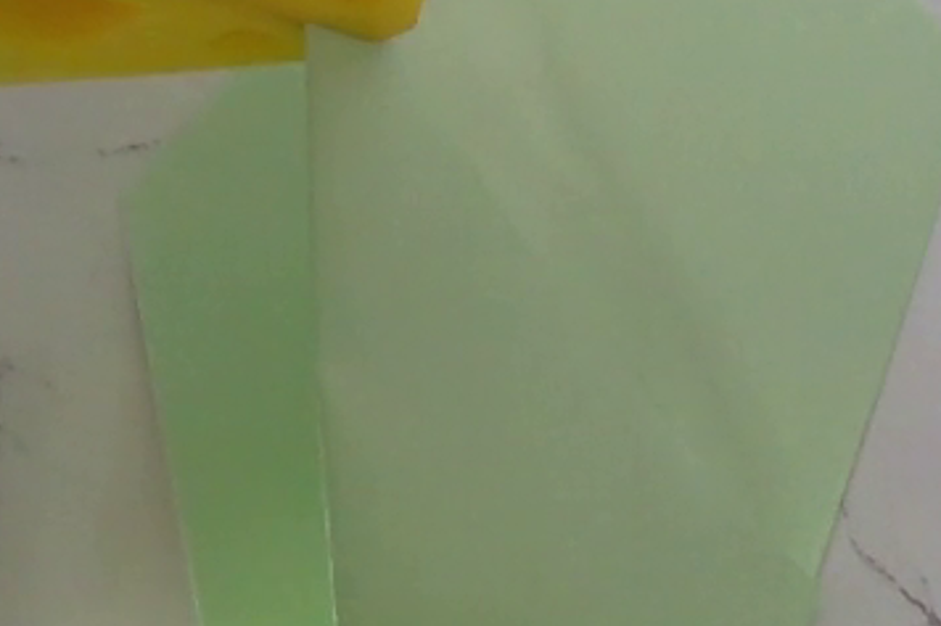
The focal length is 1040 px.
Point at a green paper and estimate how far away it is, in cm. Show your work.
Position in the image: (627, 204)
Edge pixels: (319, 239), (868, 413)
Span in the image = √((868 - 319)² + (413 - 239)²) = 576 px
True span ≈ 7.7 cm
Distance from the camera = focal length × true span / span in the image = 1040 × 7.7 / 576 = 13.9 cm
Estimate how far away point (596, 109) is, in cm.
15.0
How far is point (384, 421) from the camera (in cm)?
12.3
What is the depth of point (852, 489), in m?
0.14
